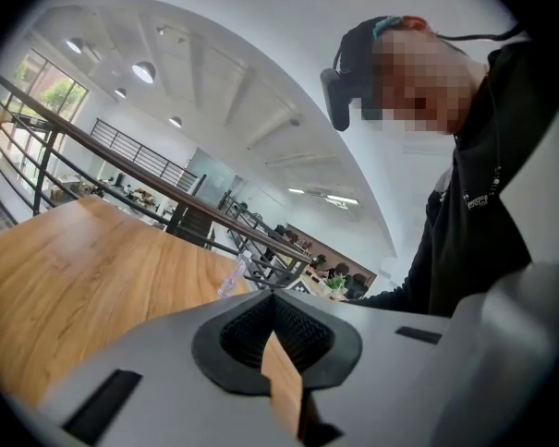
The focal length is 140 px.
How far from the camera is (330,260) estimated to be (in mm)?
4331

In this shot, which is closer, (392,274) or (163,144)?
(392,274)

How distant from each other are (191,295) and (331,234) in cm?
472.9

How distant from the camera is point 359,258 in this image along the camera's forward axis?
368.1 centimetres

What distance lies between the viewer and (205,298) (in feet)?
1.478

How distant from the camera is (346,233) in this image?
14.122 ft

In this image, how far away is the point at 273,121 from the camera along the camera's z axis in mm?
3101

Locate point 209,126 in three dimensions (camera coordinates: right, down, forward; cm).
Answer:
(-258.4, -365.6, 423.0)

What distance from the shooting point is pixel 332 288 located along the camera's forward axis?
1237mm

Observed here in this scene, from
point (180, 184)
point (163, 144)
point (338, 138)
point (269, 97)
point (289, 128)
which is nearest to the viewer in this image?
point (338, 138)

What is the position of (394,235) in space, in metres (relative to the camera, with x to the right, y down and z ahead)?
(2.175, 0.238, 2.254)

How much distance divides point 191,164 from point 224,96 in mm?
3196

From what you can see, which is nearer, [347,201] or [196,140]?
[347,201]

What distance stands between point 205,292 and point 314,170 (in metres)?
4.403

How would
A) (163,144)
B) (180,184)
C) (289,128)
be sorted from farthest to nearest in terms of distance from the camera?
1. (180,184)
2. (163,144)
3. (289,128)

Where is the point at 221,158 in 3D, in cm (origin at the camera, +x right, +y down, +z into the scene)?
(-231.0, -261.8, 502.7)

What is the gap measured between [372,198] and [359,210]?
117.67 inches

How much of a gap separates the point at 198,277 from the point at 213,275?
3.28 inches

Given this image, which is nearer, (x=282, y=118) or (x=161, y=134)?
(x=282, y=118)

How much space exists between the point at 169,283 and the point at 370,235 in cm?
451.7

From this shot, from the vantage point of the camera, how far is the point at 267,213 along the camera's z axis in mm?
6233

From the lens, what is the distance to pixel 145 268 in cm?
37.2

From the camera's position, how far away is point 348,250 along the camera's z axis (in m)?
4.008
